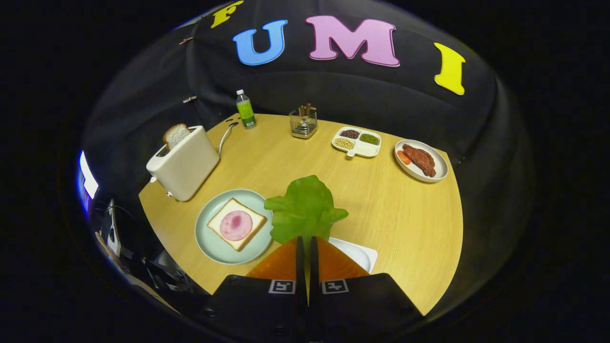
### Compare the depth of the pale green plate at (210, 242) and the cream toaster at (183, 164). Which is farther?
the cream toaster

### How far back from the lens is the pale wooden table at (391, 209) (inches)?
~12.4 in

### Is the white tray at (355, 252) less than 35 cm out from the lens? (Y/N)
Y

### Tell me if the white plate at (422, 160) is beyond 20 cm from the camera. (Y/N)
Y

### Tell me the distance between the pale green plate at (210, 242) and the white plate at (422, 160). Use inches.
~24.1 in

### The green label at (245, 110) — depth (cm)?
~58.0 cm

